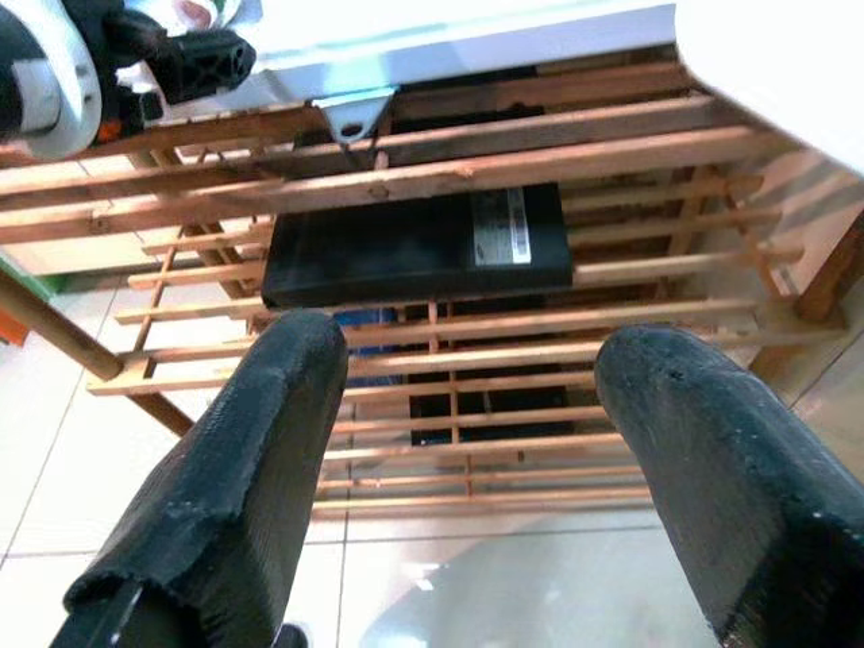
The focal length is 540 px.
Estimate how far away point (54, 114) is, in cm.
19.4
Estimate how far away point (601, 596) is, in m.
0.716
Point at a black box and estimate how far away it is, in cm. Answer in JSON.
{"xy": [417, 243], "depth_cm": 44.4}
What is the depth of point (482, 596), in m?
0.740
